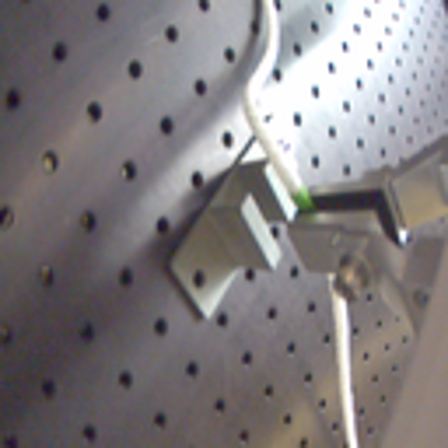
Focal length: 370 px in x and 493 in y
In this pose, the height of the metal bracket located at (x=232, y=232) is 2.9 centimetres.
